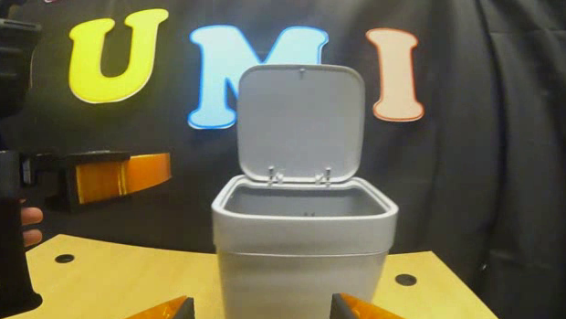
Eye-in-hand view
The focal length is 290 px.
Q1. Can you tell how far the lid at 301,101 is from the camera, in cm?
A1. 44.5 cm.

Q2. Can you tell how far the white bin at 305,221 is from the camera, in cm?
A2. 26.9 cm.

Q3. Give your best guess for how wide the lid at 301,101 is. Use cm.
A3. 20.6 cm.

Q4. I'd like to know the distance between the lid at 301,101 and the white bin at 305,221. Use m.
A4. 0.254 m.

